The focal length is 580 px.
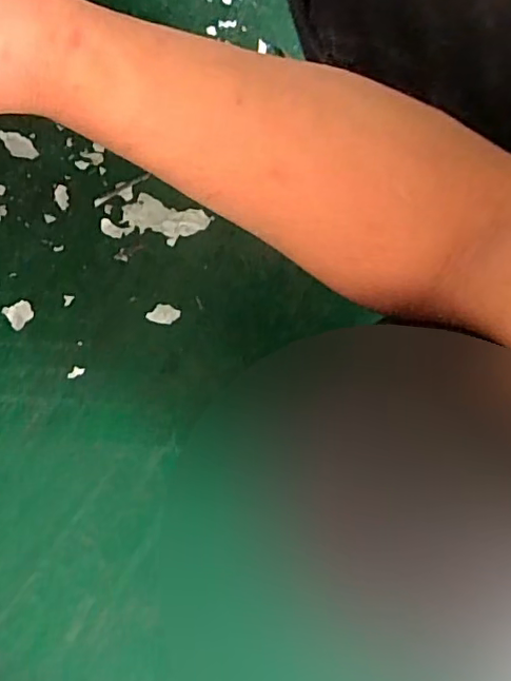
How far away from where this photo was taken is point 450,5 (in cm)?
38.0

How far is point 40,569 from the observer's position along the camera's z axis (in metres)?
0.557

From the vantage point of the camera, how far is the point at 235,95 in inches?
9.56

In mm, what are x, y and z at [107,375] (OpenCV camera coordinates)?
(-166, 38, 631)

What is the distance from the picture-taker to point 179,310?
26.30 inches

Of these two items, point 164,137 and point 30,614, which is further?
point 30,614

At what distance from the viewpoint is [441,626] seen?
0.783 metres

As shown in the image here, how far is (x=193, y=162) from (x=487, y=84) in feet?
0.821

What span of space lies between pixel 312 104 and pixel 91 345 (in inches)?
17.47

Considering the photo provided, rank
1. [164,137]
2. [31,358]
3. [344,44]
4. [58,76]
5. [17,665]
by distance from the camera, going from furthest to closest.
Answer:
[31,358] > [17,665] > [344,44] > [164,137] > [58,76]

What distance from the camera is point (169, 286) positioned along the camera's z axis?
0.672m

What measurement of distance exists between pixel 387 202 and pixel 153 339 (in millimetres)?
422

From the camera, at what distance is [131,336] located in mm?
649

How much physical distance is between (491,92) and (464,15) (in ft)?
0.170

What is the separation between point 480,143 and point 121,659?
1.736 ft

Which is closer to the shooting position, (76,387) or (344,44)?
(344,44)

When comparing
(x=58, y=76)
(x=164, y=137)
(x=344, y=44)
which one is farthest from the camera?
(x=344, y=44)

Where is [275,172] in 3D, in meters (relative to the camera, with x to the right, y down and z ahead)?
(0.007, -0.074, 0.258)

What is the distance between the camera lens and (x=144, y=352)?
0.648m

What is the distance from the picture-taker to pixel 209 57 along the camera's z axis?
0.801 feet

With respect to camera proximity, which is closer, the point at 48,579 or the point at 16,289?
the point at 48,579

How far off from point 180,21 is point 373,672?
876mm

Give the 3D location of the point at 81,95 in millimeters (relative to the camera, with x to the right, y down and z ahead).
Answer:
(-70, -98, 220)
